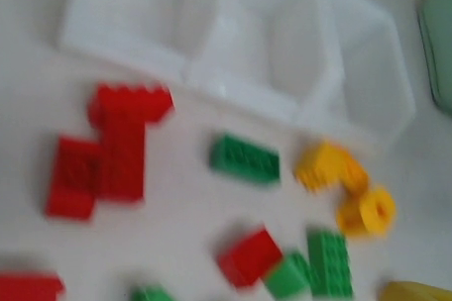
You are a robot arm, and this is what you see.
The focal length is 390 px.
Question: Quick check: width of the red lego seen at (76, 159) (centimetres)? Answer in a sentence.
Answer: The physical width of the red lego seen at (76, 159) comes out to 3 centimetres.

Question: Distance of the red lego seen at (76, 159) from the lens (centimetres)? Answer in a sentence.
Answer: The range from the camera to the red lego seen at (76, 159) is 28 centimetres.

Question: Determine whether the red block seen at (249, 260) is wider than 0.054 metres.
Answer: No.

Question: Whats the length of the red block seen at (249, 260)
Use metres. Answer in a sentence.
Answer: Measured along its longest side, the red block seen at (249, 260) is about 0.05 metres.

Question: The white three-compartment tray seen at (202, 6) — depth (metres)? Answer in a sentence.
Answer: The white three-compartment tray seen at (202, 6) sits 0.35 metres from the camera.

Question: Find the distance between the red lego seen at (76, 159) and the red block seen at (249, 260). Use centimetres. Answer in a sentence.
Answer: Between the red lego seen at (76, 159) and the red block seen at (249, 260), the distance is 16 centimetres.

